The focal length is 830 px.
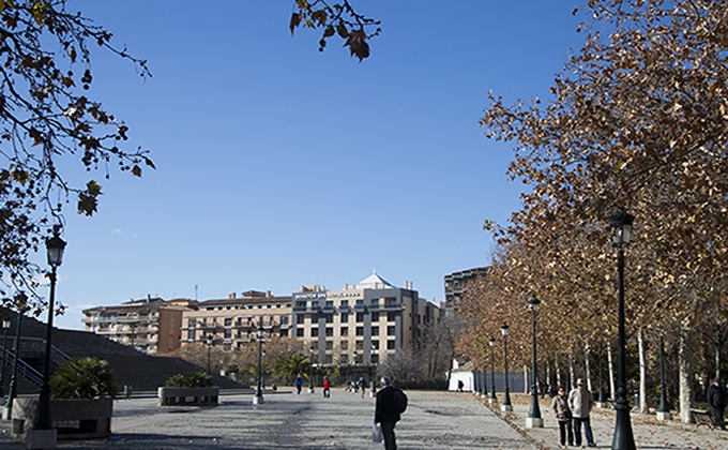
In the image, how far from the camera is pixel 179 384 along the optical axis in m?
40.2

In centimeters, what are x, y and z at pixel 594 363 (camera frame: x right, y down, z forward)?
(1832, 1101, 6600)

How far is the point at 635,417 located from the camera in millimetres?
34438

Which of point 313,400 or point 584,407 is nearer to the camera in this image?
point 584,407

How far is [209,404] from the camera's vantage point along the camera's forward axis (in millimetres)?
40938

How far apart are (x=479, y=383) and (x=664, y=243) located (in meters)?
62.8

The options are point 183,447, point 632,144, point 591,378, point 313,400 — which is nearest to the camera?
point 632,144

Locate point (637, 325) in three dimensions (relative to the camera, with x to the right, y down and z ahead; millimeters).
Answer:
(8759, 3205, 26609)

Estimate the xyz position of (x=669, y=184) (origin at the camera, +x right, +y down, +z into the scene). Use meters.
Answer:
(5.91, -0.78, 16.08)

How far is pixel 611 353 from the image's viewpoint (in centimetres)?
4569

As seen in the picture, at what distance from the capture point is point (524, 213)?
1866 cm

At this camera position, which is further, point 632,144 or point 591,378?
point 591,378

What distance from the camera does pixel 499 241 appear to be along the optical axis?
20234 millimetres

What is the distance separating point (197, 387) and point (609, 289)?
2294 cm

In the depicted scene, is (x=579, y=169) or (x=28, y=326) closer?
(x=579, y=169)

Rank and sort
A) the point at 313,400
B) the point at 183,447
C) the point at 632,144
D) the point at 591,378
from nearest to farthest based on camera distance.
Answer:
the point at 632,144 → the point at 183,447 → the point at 313,400 → the point at 591,378

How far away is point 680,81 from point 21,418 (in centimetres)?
1611

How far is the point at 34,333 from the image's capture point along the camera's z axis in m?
64.6

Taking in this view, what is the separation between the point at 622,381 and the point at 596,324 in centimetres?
1785

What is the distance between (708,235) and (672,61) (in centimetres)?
341

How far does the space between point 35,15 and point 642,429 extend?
23749 millimetres

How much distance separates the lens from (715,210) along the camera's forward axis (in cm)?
1411

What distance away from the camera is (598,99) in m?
17.2
